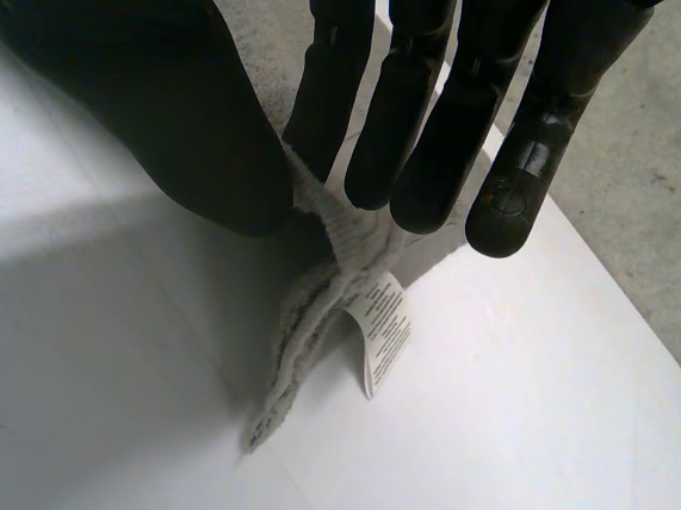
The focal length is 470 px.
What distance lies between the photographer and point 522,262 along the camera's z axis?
0.379m

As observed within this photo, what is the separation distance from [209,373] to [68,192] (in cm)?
7.2

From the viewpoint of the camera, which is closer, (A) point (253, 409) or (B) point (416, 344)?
(A) point (253, 409)

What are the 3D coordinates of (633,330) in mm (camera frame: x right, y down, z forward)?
(327, 84, 513)

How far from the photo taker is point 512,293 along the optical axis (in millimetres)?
329

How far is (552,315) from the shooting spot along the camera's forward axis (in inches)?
14.18

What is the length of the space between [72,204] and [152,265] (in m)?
0.030

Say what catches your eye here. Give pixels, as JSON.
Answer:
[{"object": "white care label", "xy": [387, 325]}]

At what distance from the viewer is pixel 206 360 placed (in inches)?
5.87

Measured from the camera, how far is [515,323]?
12.01 inches

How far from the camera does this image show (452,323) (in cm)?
25.3

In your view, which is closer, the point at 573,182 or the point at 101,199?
the point at 101,199

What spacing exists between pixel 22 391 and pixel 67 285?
0.101ft

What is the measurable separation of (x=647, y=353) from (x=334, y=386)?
464 mm

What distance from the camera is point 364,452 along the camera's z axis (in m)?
0.170

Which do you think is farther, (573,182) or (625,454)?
(573,182)

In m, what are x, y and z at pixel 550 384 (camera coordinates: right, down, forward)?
(0.134, 0.082, 0.296)

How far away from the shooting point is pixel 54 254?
0.444ft
